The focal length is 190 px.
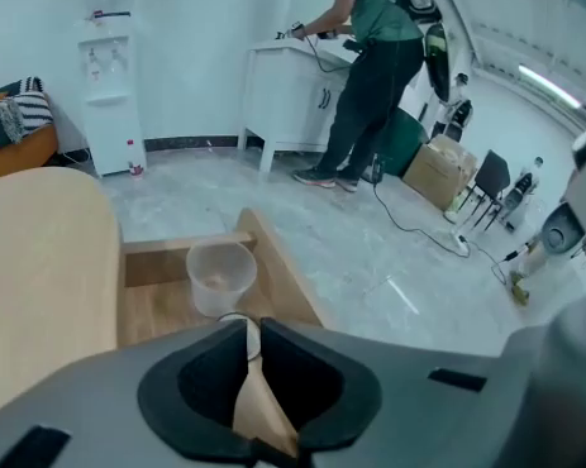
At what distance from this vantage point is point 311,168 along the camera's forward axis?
1259mm

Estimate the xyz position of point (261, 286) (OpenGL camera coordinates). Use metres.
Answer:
(-0.038, -0.066, -0.232)

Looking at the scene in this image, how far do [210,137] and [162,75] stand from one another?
550mm

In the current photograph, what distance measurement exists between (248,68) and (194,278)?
1.45m

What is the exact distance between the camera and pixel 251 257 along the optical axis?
0.19 m

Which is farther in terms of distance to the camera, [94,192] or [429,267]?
[429,267]

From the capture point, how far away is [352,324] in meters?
0.62

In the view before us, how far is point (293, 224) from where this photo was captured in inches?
35.28

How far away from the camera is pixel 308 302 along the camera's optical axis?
6.67 inches

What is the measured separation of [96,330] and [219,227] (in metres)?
0.71

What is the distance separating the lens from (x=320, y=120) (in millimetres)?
1165

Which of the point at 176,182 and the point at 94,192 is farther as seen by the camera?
the point at 176,182

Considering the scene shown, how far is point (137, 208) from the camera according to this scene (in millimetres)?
658

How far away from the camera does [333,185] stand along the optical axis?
132.6cm

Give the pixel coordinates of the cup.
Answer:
(220, 277)

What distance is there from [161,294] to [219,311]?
0.248 feet

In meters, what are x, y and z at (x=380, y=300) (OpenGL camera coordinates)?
(0.351, -0.260, -0.731)

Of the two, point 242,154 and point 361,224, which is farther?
point 242,154
